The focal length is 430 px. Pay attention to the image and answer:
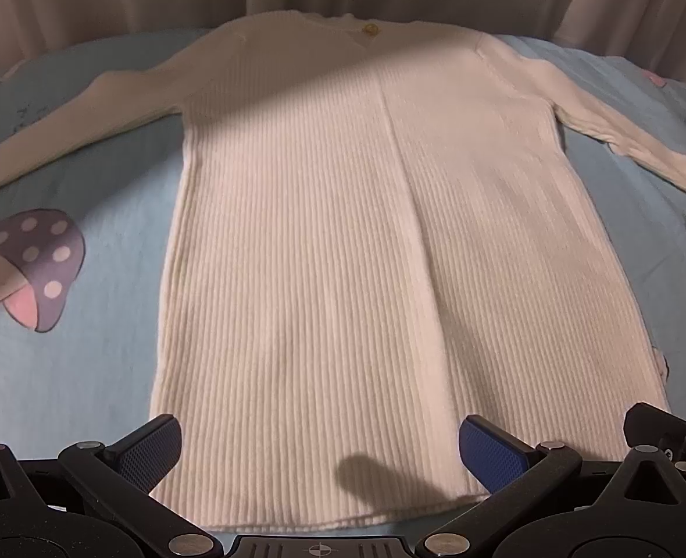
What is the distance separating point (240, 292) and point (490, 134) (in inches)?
10.19

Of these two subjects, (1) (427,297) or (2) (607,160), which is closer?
(1) (427,297)

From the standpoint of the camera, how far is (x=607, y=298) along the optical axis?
271mm

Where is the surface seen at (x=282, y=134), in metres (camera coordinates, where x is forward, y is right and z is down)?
(0.339, -0.048, -0.119)

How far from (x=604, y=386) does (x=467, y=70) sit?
0.34m

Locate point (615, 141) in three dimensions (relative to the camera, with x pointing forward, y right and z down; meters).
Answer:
(0.381, 0.295, -0.153)

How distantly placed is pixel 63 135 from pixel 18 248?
0.13 m

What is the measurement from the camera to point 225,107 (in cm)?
35.7

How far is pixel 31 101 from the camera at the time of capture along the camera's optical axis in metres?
0.40

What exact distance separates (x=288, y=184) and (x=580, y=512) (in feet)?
0.93

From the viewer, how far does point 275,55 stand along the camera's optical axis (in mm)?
409

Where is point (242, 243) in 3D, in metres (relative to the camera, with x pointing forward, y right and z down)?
(0.275, -0.065, -0.024)

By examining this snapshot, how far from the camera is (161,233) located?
28.7 cm

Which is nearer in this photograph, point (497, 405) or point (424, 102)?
point (497, 405)

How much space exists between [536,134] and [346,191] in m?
0.20

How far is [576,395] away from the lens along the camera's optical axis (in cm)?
22.9

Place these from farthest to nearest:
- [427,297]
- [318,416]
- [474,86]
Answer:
[474,86]
[427,297]
[318,416]

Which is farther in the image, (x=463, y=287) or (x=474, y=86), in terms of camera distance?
(x=474, y=86)

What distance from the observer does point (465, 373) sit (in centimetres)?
22.7

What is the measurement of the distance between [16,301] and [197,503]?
0.666 ft

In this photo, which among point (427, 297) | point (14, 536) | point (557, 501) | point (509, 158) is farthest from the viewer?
point (509, 158)

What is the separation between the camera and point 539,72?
0.43m

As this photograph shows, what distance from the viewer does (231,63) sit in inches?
15.54
